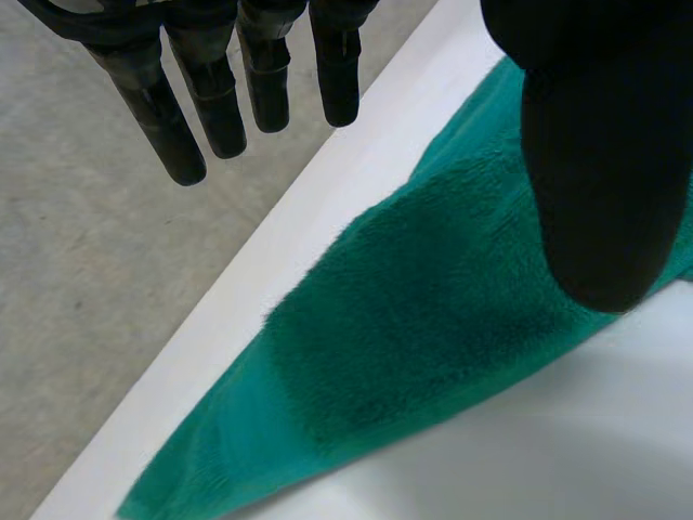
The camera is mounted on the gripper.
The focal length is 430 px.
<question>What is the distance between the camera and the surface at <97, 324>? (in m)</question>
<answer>Roughly 0.461 metres.</answer>
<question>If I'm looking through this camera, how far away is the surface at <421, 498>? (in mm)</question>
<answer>Roughly 137 millimetres.</answer>
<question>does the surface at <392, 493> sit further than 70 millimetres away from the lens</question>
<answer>Yes.</answer>
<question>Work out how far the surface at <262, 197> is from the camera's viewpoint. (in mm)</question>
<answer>Roughly 567 millimetres.</answer>
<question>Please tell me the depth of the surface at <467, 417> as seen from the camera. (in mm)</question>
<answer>Roughly 147 millimetres.</answer>
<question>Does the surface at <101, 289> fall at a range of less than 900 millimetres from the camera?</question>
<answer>Yes.</answer>
